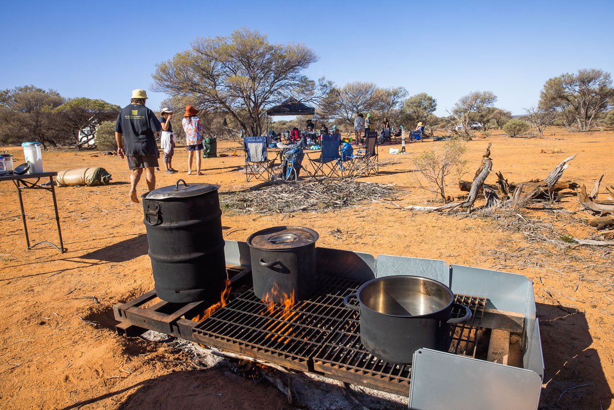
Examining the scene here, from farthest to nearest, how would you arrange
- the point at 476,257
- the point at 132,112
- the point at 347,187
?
the point at 347,187 → the point at 132,112 → the point at 476,257

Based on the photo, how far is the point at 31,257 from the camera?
4637 millimetres

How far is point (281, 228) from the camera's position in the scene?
139 inches

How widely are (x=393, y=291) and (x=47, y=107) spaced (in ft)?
95.5

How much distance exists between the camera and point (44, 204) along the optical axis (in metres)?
7.68

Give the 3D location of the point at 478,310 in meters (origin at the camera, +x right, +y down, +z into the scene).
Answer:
(1.35, 0.84, 2.94)

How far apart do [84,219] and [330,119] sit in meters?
36.5

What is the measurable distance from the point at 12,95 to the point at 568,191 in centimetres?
3529

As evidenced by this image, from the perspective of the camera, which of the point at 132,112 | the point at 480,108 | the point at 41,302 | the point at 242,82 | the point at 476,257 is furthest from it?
the point at 480,108

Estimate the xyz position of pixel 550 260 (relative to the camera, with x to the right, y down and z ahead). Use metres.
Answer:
(2.75, 0.63, 4.20)

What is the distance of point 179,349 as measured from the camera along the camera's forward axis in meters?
2.91

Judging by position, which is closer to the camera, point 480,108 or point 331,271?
point 331,271

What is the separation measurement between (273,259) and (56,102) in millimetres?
32244

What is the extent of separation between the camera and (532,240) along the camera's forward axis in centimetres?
477

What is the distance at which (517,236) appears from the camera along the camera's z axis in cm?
497

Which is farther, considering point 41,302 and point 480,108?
point 480,108

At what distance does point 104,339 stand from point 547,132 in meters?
34.0

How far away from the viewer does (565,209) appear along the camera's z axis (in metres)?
6.09

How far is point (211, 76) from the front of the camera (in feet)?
72.0

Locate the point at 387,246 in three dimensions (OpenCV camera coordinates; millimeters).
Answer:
(1054, 535, 4848)

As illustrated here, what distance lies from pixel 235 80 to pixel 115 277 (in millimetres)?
18915

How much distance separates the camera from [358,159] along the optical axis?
35.1 feet

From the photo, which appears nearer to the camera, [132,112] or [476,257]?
[476,257]
